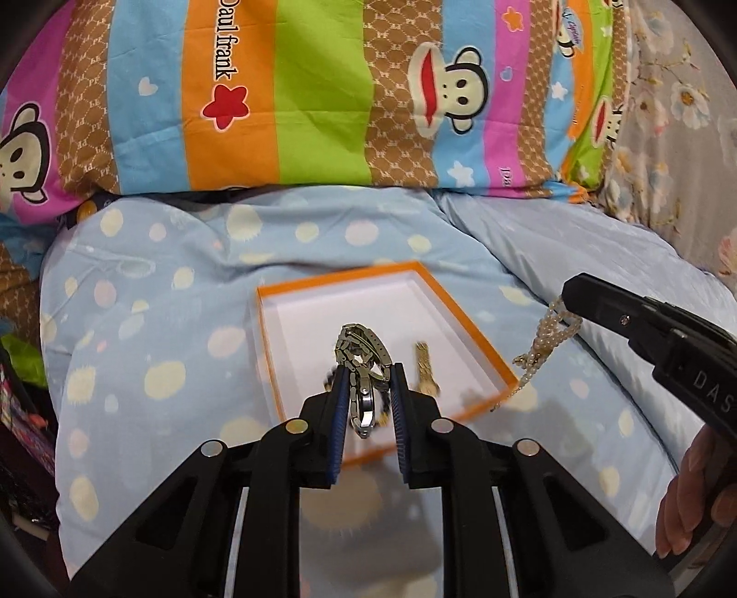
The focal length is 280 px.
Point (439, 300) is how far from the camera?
0.332 metres
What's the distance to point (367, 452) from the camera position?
0.196 metres
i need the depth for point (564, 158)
0.594 metres
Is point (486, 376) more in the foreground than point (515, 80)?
Yes
